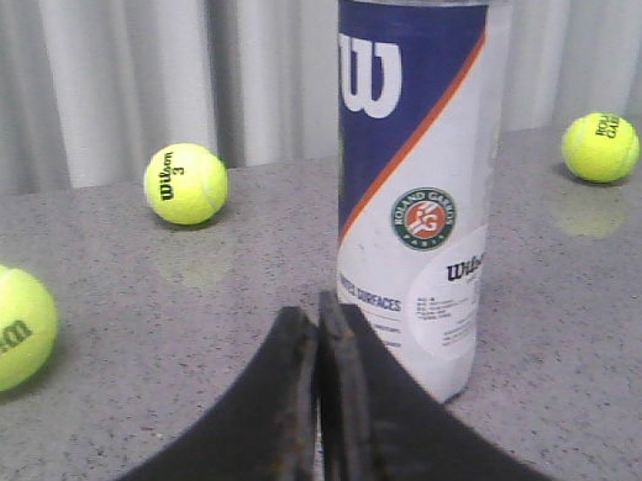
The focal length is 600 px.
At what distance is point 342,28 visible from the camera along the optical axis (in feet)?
0.80

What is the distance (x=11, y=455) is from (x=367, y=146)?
0.732 feet

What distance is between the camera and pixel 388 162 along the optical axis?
0.25m

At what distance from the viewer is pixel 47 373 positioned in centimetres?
34.8

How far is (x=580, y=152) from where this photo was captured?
1.893ft

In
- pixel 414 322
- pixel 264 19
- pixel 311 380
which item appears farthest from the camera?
pixel 264 19

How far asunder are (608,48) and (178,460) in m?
0.85

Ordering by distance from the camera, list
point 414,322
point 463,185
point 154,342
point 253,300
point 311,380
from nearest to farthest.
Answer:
1. point 311,380
2. point 463,185
3. point 414,322
4. point 154,342
5. point 253,300

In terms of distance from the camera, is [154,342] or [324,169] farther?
[324,169]

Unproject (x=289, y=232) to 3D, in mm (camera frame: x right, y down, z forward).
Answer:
(-26, -7, 499)

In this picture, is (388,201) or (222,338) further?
(222,338)

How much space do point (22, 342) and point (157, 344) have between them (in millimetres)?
78

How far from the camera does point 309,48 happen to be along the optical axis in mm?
638

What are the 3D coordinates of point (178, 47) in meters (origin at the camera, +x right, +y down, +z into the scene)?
(-0.137, -0.186, 0.573)

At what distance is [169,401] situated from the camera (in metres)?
0.33

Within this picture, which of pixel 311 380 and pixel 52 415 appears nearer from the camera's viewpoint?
pixel 311 380

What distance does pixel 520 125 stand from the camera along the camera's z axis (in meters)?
0.78

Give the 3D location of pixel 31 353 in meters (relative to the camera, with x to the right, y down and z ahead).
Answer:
(-0.150, 0.058, 0.319)

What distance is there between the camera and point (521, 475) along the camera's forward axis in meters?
0.07

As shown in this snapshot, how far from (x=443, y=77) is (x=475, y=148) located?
0.04 metres

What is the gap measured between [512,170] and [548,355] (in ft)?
0.98

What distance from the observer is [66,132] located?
56.9cm
